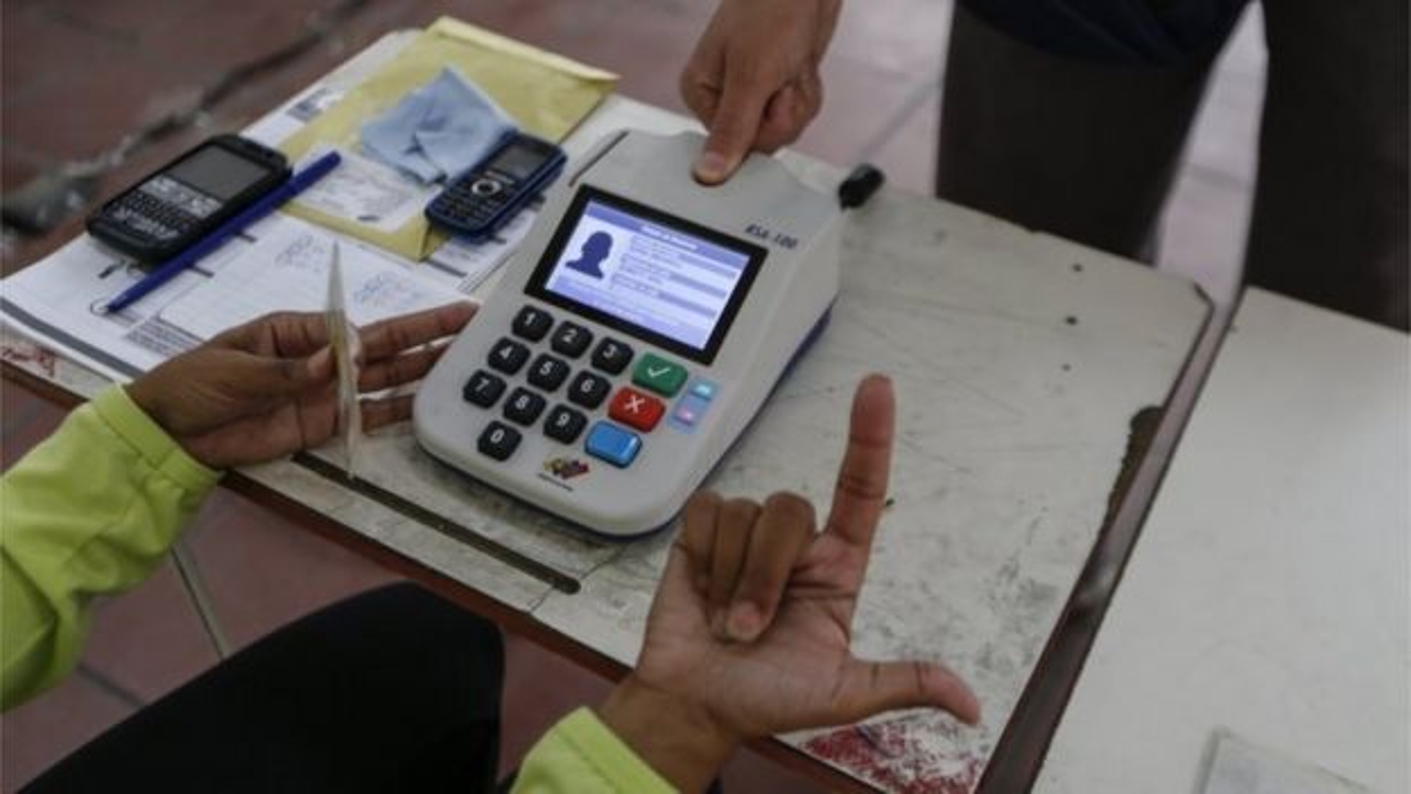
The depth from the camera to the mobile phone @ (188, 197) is 1021 millimetres.
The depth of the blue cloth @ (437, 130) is 1074 millimetres.
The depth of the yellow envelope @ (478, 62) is 1129 millimetres.
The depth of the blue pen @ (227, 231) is 1016 millimetres.
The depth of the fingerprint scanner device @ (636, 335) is 914 millimetres.
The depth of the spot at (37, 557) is 880 millimetres.
